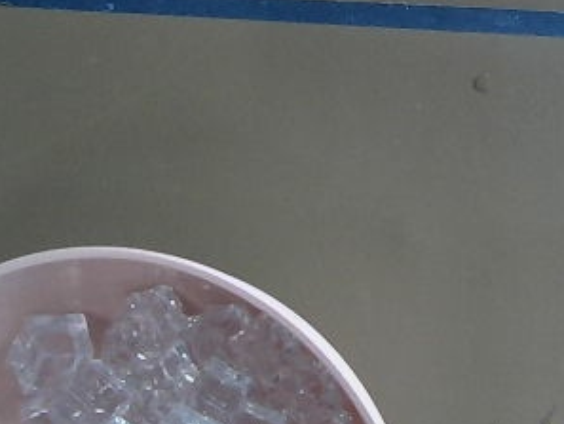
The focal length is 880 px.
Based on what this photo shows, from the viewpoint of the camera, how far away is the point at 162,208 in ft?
1.24

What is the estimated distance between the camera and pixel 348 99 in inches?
14.09

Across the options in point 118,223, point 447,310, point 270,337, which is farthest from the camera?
point 118,223

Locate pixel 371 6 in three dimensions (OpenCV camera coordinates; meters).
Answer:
(0.036, -0.084, 0.354)

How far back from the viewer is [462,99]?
34.7 centimetres

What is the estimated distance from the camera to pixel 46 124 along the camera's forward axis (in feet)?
1.28

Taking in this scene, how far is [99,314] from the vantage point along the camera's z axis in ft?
1.14

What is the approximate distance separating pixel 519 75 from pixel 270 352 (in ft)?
0.47

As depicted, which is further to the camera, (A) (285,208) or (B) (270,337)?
(A) (285,208)

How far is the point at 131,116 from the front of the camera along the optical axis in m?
0.38

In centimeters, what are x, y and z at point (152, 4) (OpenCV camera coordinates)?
(-5.5, -8.9, 37.6)

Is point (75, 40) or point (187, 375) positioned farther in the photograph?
point (75, 40)

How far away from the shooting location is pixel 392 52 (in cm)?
35.3

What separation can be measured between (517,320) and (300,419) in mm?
93

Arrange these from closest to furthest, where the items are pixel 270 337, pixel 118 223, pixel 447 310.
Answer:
pixel 270 337, pixel 447 310, pixel 118 223

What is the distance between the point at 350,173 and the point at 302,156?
2.1 centimetres

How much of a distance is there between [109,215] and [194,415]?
0.10 metres

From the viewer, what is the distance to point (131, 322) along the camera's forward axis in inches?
13.50

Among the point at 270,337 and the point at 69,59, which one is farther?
the point at 69,59

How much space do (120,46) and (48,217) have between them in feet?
0.26

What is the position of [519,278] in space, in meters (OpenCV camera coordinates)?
(0.094, 0.026, 0.344)

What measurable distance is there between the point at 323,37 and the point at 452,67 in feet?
0.18

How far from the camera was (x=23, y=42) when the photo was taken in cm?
39.0
